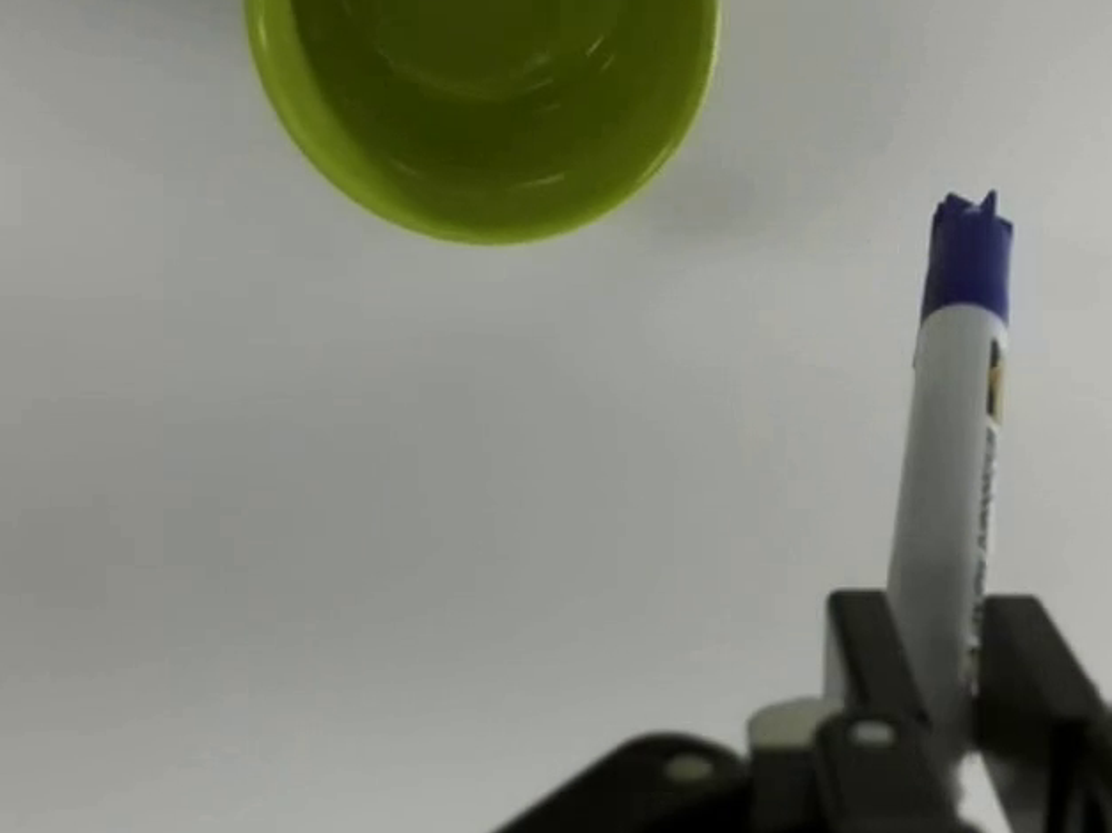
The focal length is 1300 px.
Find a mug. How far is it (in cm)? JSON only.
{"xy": [481, 179], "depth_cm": 27.4}
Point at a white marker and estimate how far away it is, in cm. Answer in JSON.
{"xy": [942, 452], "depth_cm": 18.4}
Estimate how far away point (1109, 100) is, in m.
0.35
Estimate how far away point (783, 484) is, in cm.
40.7
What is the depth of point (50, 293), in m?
0.34
